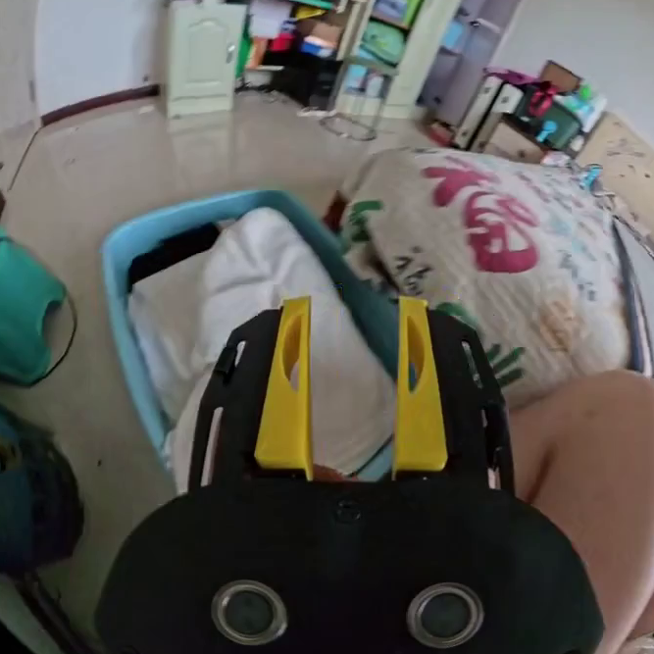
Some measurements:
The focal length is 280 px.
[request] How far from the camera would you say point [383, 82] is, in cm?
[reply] 209.3 cm
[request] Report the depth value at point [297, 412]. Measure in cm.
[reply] 7.7 cm
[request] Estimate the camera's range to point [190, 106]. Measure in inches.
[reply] 63.7 in
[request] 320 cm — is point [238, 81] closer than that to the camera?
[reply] yes
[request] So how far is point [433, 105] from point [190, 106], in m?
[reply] 2.907 m
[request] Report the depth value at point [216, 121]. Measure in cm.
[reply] 166.4 cm
